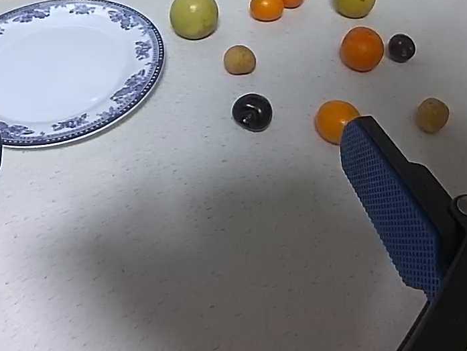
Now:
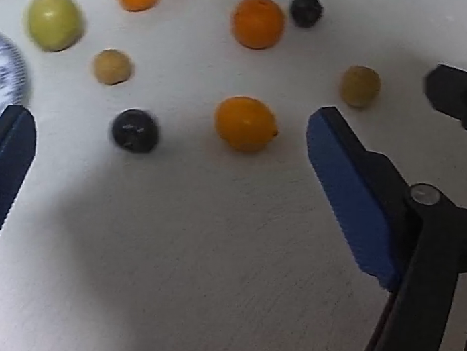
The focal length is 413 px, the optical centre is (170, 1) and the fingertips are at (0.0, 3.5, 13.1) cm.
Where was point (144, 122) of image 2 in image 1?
[262, 105]
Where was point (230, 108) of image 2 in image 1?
[330, 108]
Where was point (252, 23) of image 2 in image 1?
[357, 48]
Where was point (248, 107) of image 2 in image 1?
[346, 110]
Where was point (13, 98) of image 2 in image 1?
[151, 68]
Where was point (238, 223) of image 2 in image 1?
[319, 197]
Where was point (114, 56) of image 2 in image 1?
[245, 52]
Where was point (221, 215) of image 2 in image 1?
[307, 189]
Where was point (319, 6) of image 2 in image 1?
[413, 47]
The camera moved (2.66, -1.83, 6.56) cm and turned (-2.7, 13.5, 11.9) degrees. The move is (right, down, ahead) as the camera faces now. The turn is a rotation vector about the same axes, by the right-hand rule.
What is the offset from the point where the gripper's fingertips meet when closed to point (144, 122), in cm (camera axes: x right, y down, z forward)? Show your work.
In image 1: (262, 105)
Lens distortion: small
Without the rotation = (262, 105) rotated by (2.7, -13.5, -11.9) degrees = (180, 71)
Shift in y = 71 - 122 = -51 px
Pixels from centre = 71 - 1 = 70 px
Depth = (focal length * move down - pixels from centre * move ahead) / shift = (413 * (-1.83) - 70 * 6.56) / (-51) = (-755.79 - 459.2) / (-51) = -1214.99 / (-51) = 23.8 cm
Right of the camera ≈ -1.6 cm
Down from the camera ≈ 7.2 cm
Offset = (right, down, depth) - fingertips = (-1.6, 7.2, 23.8) - (0.0, 3.5, 13.1) = (-1.6, 3.7, 10.7) cm
Would closing now pinch that exact spot? no
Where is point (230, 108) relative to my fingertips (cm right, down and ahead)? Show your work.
In image 1: (330, 108)
Lens distortion: large, but it mostly cancels out here
Without the rotation = (330, 108) rotated by (2.7, -13.5, -11.9) degrees = (240, 58)
Shift in y = 58 - 108 = -50 px
Pixels from centre = 58 - 1 = 57 px
Depth = (focal length * move down - pixels from centre * move ahead) / shift = (413 * (-1.83) - 57 * 6.56) / (-50) = (-755.79 - 373.92) / (-50) = -1129.71 / (-50) = 22.6 cm
Right of the camera ≈ 3.4 cm
Down from the camera ≈ 6.1 cm
Offset = (right, down, depth) - fingertips = (3.4, 6.1, 22.6) - (0.0, 3.5, 13.1) = (3.4, 2.6, 9.5) cm
Would closing now pinch that exact spot? no
